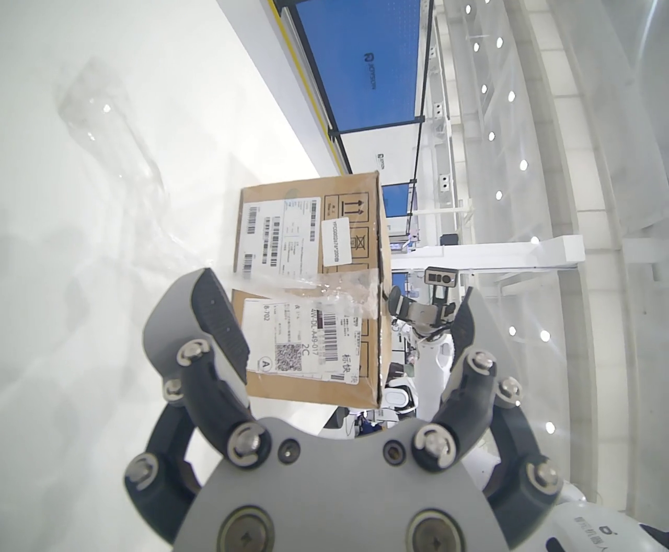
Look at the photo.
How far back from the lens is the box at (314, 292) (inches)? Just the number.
10.2
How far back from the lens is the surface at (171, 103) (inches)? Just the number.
7.9
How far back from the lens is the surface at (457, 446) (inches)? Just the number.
2.4
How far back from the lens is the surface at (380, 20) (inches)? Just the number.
71.2
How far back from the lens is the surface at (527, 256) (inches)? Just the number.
197.4
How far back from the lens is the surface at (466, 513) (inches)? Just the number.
1.9
